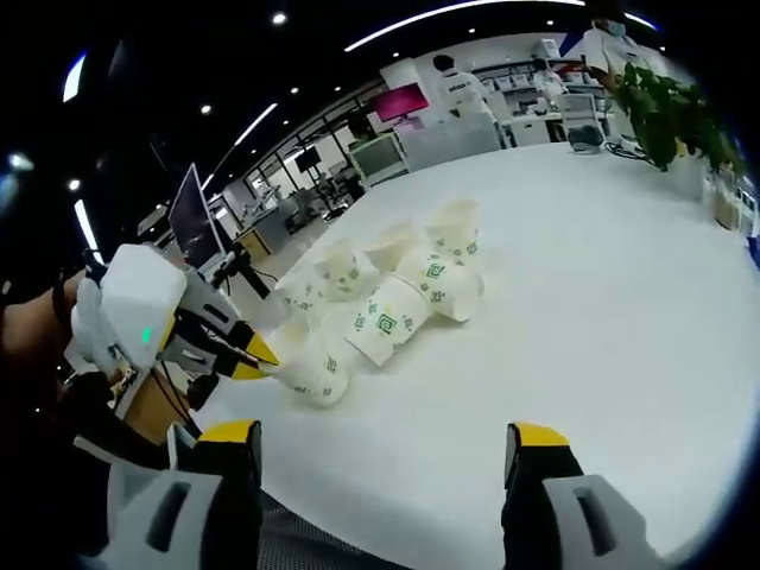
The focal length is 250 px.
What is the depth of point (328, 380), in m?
0.24
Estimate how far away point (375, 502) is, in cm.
15.2
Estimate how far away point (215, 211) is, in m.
4.56
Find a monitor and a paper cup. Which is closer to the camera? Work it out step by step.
Monitor: at (405, 100), depth: about 208.0 cm
Paper cup: at (397, 309), depth: about 24.5 cm
Comparison: 24.5 < 208.0
Closer: paper cup
